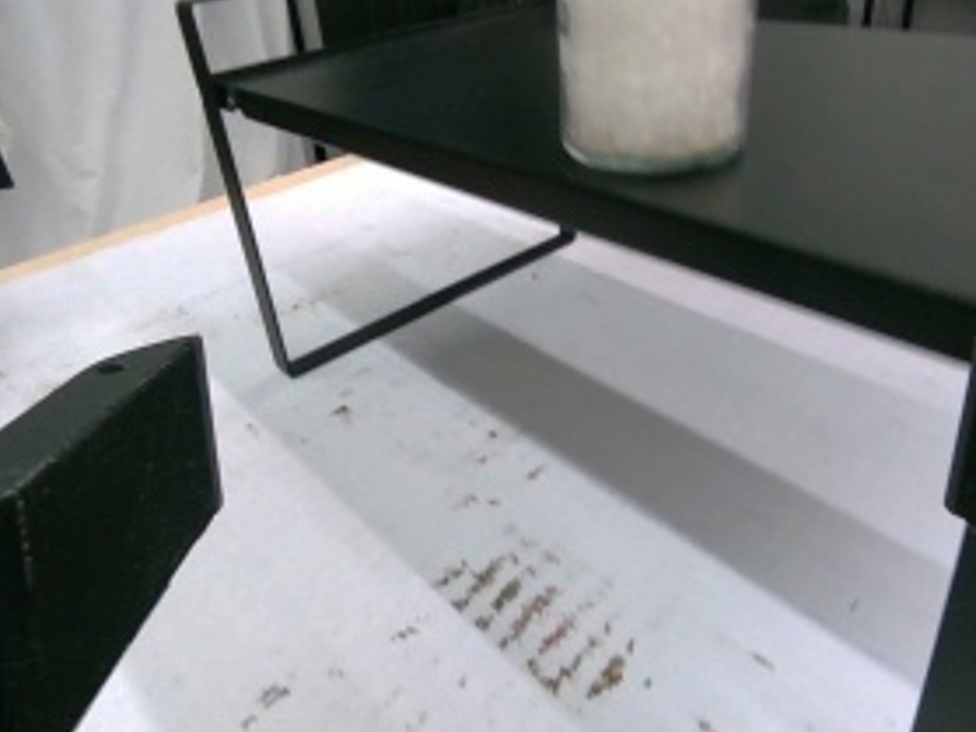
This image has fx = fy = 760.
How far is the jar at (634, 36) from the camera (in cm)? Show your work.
Real span ≈ 4.4 cm
Opposite edges: (557, 36), (750, 36)
Span in pixels = 750 - 557 = 193 px
Distance from the camera = focal length × real span / span in pixels = 760 × 4.4 / 193 = 17.3 cm
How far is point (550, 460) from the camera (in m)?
0.32
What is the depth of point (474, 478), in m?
0.31
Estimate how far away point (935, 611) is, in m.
0.24
